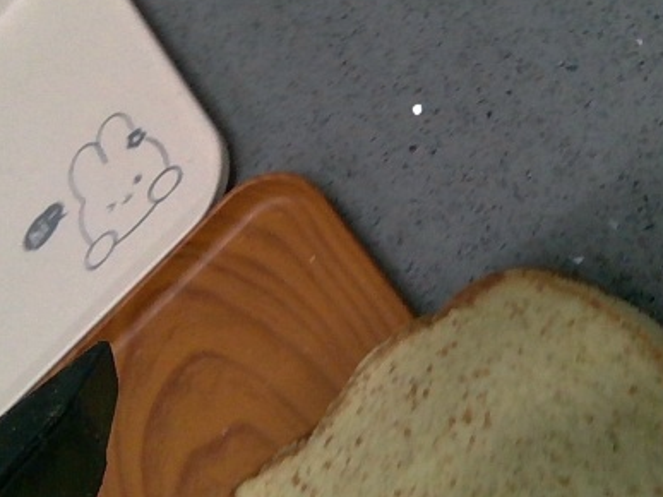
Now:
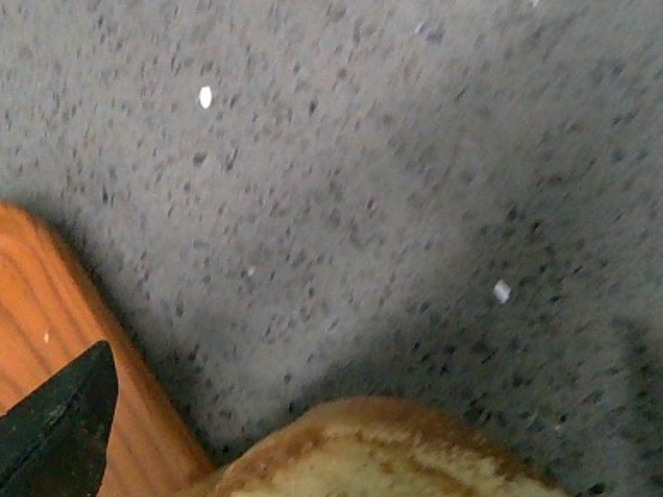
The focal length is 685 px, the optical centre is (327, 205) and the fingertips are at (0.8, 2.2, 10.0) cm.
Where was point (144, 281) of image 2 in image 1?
[376, 224]
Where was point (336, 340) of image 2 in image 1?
[504, 256]
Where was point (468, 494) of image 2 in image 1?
[584, 297]
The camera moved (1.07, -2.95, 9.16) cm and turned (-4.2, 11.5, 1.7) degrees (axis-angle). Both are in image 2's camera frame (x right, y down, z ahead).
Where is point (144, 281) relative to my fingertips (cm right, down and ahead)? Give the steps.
In image 1: (376, 224)
Lens distortion: small
Without the rotation = (376, 224) rotated by (4.2, -11.5, -1.7) degrees = (238, 174)
Parallax in y = 174 − 281 = -107 px
Pixels from centre = 174 − 205 = -31 px
Depth = (focal length × move down − pixels from centre × move ahead) ÷ parallax = (685 × (-2.95) − (-31) × 9.16) ÷ (-107) = (-2020.75 − (-283.96)) ÷ (-107) = -1736.79 ÷ (-107) = 16.2 cm
Right of the camera = (x − centre x) × depth ÷ focal length = (144 − 327) × 16.2 ÷ 685 = -4.3 cm
Down from the camera = (y − centre y) × depth ÷ focal length = (281 − 205) × 16.2 ÷ 685 = 1.8 cm
Offset = (right, down, depth) − fingertips = (-4.3, 1.8, 16.2) − (0.8, 2.2, 10.0) = (-5.1, -0.4, 6.2) cm
Between the fingers? no
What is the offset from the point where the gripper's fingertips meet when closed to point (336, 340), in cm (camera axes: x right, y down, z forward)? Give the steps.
In image 1: (504, 256)
Lens distortion: small
Without the rotation = (504, 256) rotated by (4.2, -11.5, -1.7) degrees = (363, 202)
Parallax in y = 202 − 340 = -138 px
Pixels from centre = 202 − 205 = -3 px
Depth = (focal length × move down − pixels from centre × move ahead) ÷ parallax = (685 × (-2.95) − (-3) × 9.16) ÷ (-138) = (-2020.75 − (-27.48)) ÷ (-138) = -1993.27 ÷ (-138) = 14.4 cm
Right of the camera = (x − centre x) × depth ÷ focal length = (336 − 327) × 14.4 ÷ 685 = 0.2 cm
Down from the camera = (y − centre y) × depth ÷ focal length = (340 − 205) × 14.4 ÷ 685 = 2.8 cm
Offset = (right, down, depth) − fingertips = (0.2, 2.8, 14.4) − (0.8, 2.2, 10.0) = (-0.6, 0.6, 4.4) cm
Between the fingers? no
